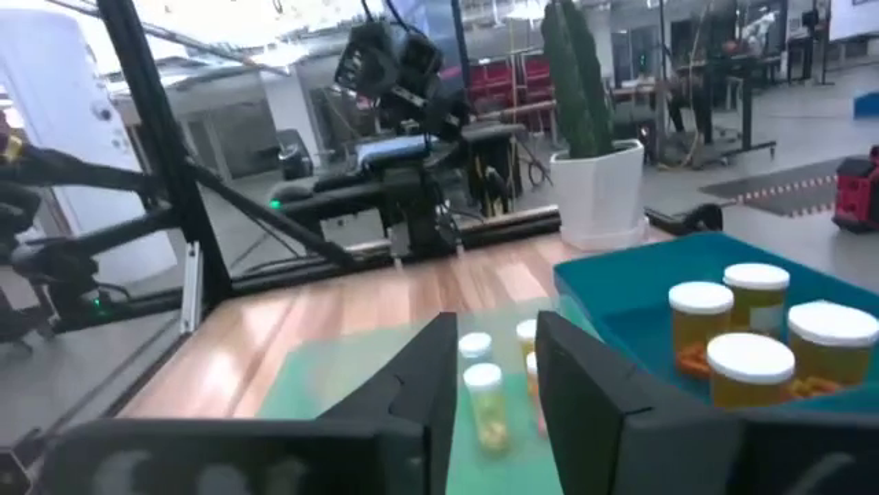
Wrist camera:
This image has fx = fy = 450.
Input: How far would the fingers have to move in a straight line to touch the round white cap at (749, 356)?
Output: 10.1 inches
